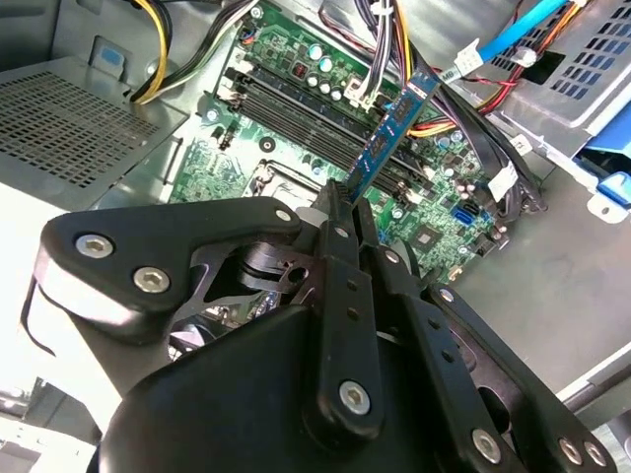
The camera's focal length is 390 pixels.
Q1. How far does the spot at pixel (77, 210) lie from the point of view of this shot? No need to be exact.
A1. Approximately 16 cm.

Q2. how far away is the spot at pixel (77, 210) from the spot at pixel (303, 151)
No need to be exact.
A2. It's about 16 cm.

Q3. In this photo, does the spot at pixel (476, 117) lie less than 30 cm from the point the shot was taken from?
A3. yep

